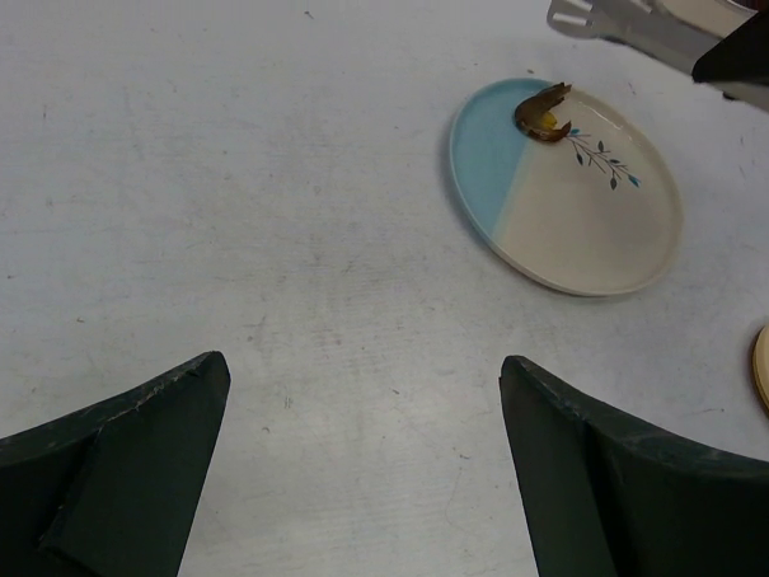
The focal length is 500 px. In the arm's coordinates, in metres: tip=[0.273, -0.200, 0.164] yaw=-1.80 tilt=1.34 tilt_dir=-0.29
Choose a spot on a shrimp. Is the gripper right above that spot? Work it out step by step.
Shrimp: at (531, 113)
Going straight down, the gripper lands at: (298, 450)
Offset right in the image ≈ 0.169 m
Offset up in the image ≈ 0.281 m
Image right, in the arm's axes = (cos(yaw), sin(yaw)) = (cos(-1.80), sin(-1.80)) = (-0.227, -0.974)
Image up, in the arm's axes = (-sin(yaw), cos(yaw)) = (0.974, -0.227)
Move = offset right * image right + offset up * image up = 0.169 * (-0.227, -0.974) + 0.281 * (0.974, -0.227) = (0.235, -0.228) m
Target = tip + move = (0.273, -0.200) + (0.235, -0.228) = (0.508, -0.428) m
Distance to move = sqrt(0.235^2 + (-0.228)^2) = 0.327 m
Lined up (within 0.02 m)? 0.327 >= 0.02, so no
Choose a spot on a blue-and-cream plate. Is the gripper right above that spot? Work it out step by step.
Blue-and-cream plate: at (582, 210)
Going straight down, the gripper lands at: (298, 450)
Offset right in the image ≈ 0.208 m
Offset up in the image ≈ 0.195 m
Image right, in the arm's axes = (cos(yaw), sin(yaw)) = (cos(-1.80), sin(-1.80)) = (-0.227, -0.974)
Image up, in the arm's axes = (-sin(yaw), cos(yaw)) = (0.974, -0.227)
Move = offset right * image right + offset up * image up = 0.208 * (-0.227, -0.974) + 0.195 * (0.974, -0.227) = (0.143, -0.247) m
Target = tip + move = (0.273, -0.200) + (0.143, -0.247) = (0.416, -0.447) m
Distance to move = sqrt(0.143^2 + (-0.247)^2) = 0.285 m
Lined up (within 0.02 m)? 0.285 >= 0.02, so no
